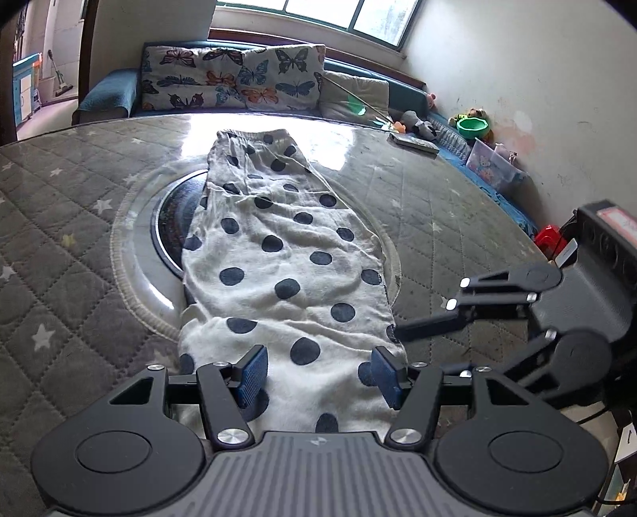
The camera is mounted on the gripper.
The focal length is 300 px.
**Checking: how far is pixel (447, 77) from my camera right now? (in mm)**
It's roughly 2029 mm from the lens.

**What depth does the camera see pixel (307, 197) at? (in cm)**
I'd estimate 33.6 cm.

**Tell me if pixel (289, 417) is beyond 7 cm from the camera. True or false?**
True

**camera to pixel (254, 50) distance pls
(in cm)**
Roughly 130.5 cm.

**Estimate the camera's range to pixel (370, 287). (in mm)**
Approximately 245 mm.

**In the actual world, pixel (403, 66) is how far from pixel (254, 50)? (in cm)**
Estimated: 187.4 cm.

